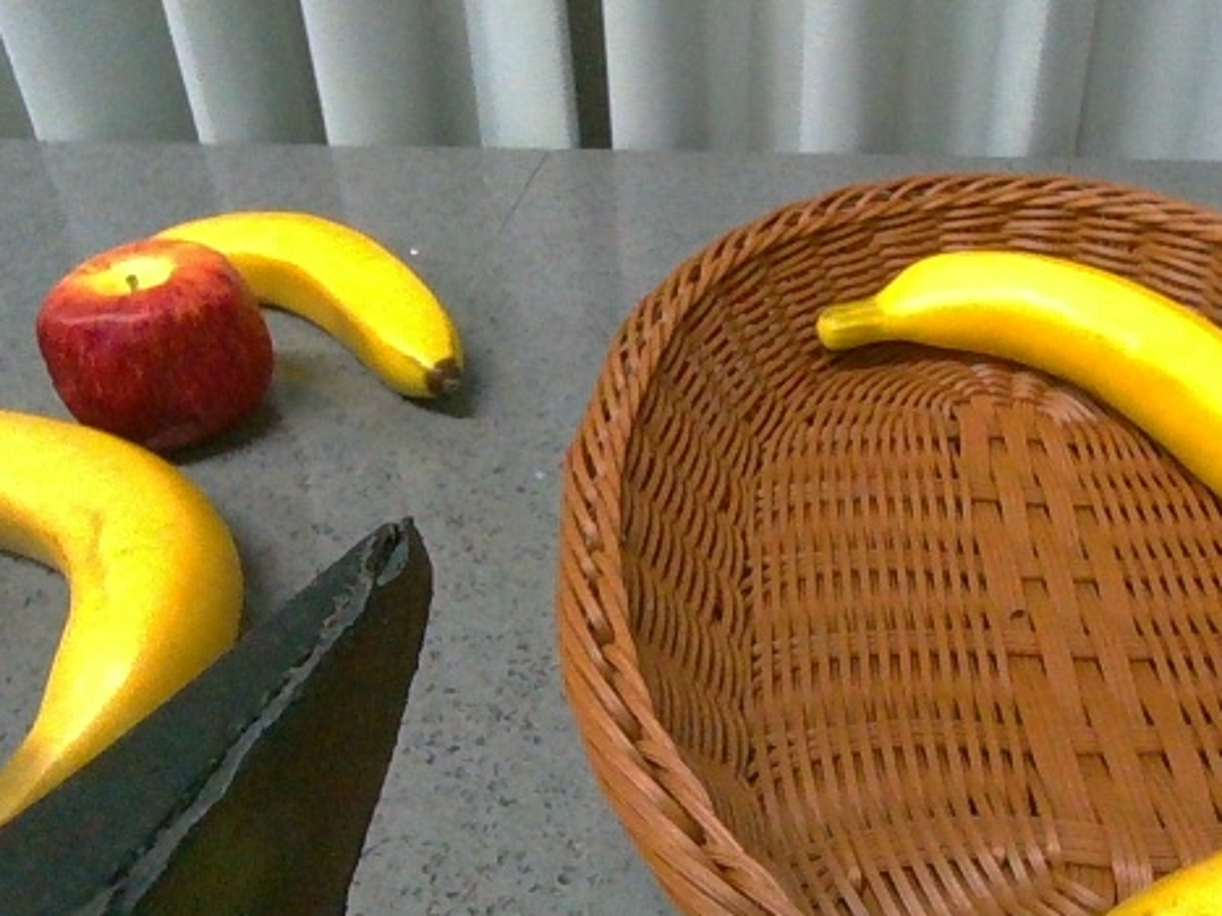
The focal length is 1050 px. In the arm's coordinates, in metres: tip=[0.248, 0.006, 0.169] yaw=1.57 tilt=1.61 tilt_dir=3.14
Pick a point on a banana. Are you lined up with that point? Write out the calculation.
Banana: pixel (310, 268)
Going straight down, the gripper lands: below the picture
Error right in the picture ≈ -0.183 m
Error up in the picture ≈ 0.303 m
Picture right, in the arm's axes = (cos(yaw), sin(yaw)) = (cos(1.57), sin(1.57)) = (0.001, 1.000)
Picture up, in the arm's axes = (-sin(yaw), cos(yaw)) = (-1.000, 0.001)
Move = error right * picture right + error up * picture up = -0.183 * (0.001, 1.000) + 0.303 * (-1.000, 0.001) = (-0.303, -0.183) m
Goal = tip + move = (0.248, 0.006) + (-0.303, -0.183) = (-0.055, -0.177) m
Length of the move = sqrt((-0.303)^2 + (-0.183)^2) = 0.354 m
Lined up (within 0.02 m)? 0.354 >= 0.02, so no
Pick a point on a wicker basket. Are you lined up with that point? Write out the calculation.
Wicker basket: pixel (922, 650)
Going straight down, the gripper lands: below the picture
Error right in the picture ≈ 0.039 m
Error up in the picture ≈ 0.127 m
Picture right, in the arm's axes = (cos(yaw), sin(yaw)) = (cos(1.57), sin(1.57)) = (0.001, 1.000)
Picture up, in the arm's axes = (-sin(yaw), cos(yaw)) = (-1.000, 0.001)
Move = error right * picture right + error up * picture up = 0.039 * (0.001, 1.000) + 0.127 * (-1.000, 0.001) = (-0.127, 0.039) m
Goal = tip + move = (0.248, 0.006) + (-0.127, 0.039) = (0.121, 0.045) m
Length of the move = sqrt((-0.127)^2 + 0.039^2) = 0.133 m
Lined up (within 0.02 m)? 0.133 >= 0.02, so no
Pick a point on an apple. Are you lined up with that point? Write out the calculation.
Apple: pixel (153, 341)
Going straight down, the gripper lands: below the picture
Error right in the picture ≈ -0.203 m
Error up in the picture ≈ 0.221 m
Picture right, in the arm's axes = (cos(yaw), sin(yaw)) = (cos(1.57), sin(1.57)) = (0.001, 1.000)
Picture up, in the arm's axes = (-sin(yaw), cos(yaw)) = (-1.000, 0.001)
Move = error right * picture right + error up * picture up = -0.203 * (0.001, 1.000) + 0.221 * (-1.000, 0.001) = (-0.221, -0.203) m
Goal = tip + move = (0.248, 0.006) + (-0.221, -0.203) = (0.027, -0.197) m
Length of the move = sqrt((-0.221)^2 + (-0.203)^2) = 0.300 m
Lined up (within 0.02 m)? 0.300 >= 0.02, so no
